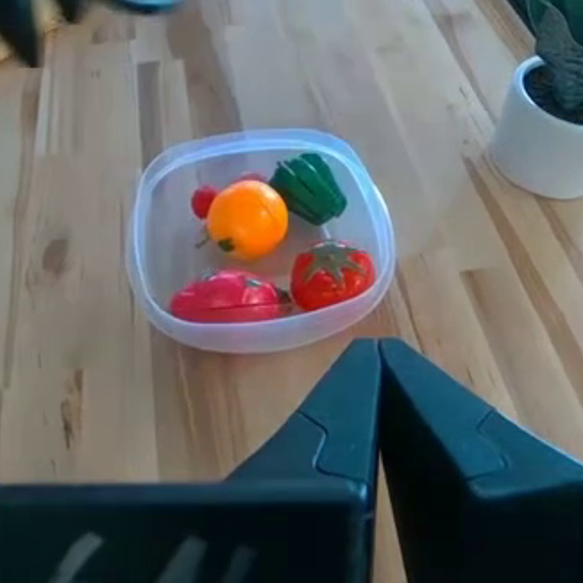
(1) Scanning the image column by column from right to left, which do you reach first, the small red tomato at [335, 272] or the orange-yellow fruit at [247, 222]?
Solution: The small red tomato.
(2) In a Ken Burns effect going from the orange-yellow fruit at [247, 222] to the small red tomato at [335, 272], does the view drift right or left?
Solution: Right.
